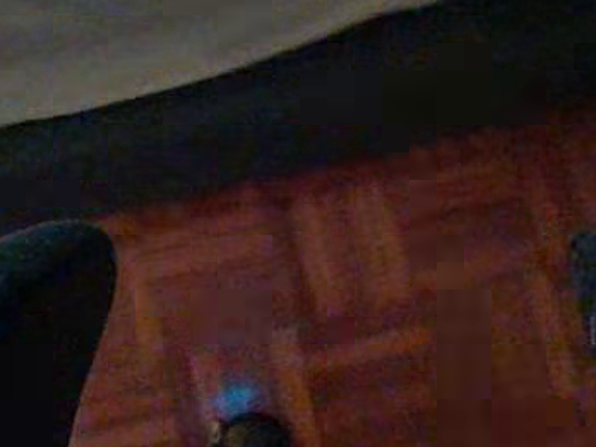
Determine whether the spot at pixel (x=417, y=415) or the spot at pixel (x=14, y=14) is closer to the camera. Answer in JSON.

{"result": "spot at pixel (x=14, y=14)"}

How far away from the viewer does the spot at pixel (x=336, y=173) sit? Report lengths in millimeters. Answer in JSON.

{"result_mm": 684}

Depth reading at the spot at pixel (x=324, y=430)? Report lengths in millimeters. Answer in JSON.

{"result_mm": 664}

